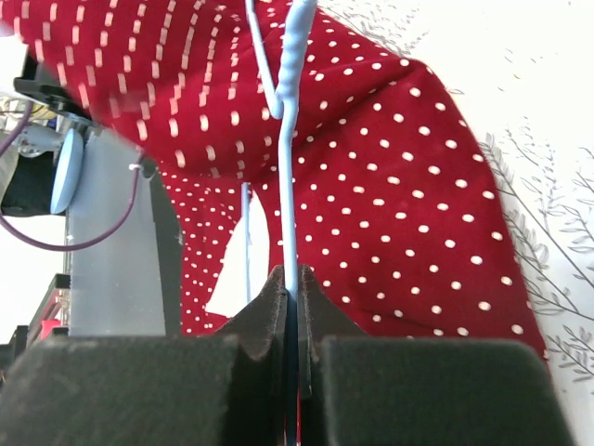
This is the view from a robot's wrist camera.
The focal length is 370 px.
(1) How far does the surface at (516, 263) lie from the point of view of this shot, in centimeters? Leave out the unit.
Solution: 14.1
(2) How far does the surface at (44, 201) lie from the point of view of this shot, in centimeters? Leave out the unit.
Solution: 122.5
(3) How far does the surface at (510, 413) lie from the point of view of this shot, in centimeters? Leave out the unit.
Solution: 3.0
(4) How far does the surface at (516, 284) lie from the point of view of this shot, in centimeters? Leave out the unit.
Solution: 13.7
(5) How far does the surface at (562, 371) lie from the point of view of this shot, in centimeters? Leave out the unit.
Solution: 13.0
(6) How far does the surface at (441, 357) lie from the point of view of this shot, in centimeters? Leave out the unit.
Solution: 3.3
